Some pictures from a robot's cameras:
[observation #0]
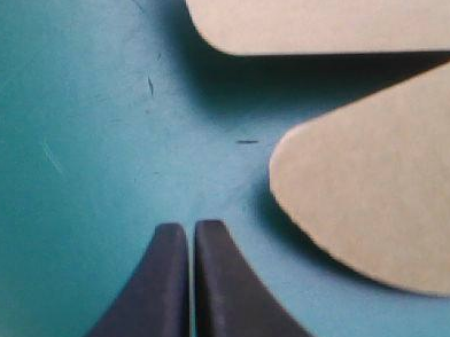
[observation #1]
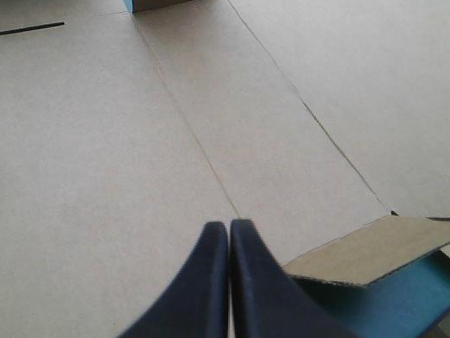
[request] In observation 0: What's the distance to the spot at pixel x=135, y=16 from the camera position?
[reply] Around 0.261 m
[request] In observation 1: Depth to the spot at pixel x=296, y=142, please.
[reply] Around 0.333 m
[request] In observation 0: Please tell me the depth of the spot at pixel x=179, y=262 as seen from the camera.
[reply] Around 0.099 m
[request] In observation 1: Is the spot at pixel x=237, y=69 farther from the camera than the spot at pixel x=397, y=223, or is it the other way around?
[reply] The spot at pixel x=237, y=69
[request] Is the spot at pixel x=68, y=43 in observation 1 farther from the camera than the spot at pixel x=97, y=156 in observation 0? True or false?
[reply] True
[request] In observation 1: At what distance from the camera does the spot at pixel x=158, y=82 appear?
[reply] Around 0.349 m
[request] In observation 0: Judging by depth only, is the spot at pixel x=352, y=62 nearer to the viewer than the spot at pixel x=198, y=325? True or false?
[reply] False
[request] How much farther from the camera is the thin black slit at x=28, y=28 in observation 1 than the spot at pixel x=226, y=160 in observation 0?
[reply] 0.115 m
